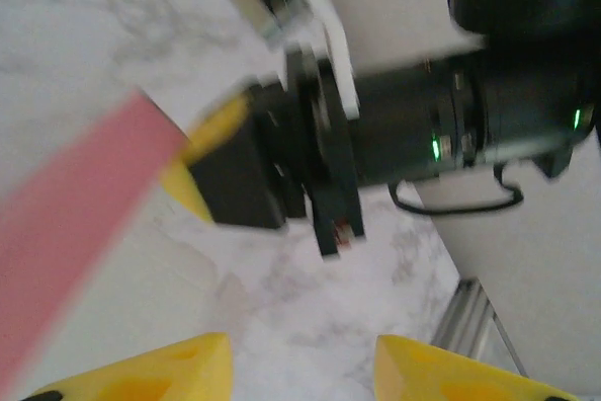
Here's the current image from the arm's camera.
From the fingertips, the distance to the paper box near (67,224) comes to 103 millimetres.
